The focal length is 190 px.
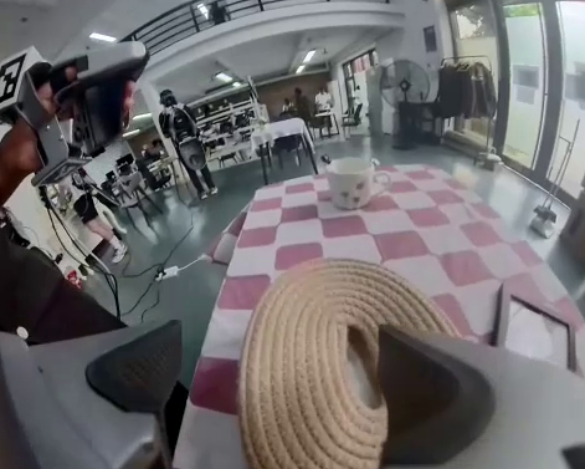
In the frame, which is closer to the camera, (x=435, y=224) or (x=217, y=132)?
(x=435, y=224)

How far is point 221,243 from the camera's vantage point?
0.59 metres

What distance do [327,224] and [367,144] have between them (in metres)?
3.90

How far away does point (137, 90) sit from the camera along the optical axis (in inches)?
104.72

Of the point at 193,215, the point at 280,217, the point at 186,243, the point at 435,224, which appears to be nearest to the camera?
the point at 435,224

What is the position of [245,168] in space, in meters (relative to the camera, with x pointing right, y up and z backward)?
(-1.042, 1.485, -3.986)

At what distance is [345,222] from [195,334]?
1.26 metres

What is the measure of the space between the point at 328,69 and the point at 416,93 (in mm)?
4053

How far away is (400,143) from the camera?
309.6cm

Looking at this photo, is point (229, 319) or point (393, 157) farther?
point (393, 157)

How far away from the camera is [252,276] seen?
30.3 cm

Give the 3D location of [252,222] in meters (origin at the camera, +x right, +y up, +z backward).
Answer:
(-0.093, 0.030, -0.434)

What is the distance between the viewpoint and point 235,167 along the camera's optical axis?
169.32 inches

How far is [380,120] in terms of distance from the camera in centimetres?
398.5

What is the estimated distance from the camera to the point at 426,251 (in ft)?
0.89

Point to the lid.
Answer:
(296, 320)

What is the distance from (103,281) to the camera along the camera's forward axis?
173.1 centimetres

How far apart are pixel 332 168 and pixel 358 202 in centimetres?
9.0
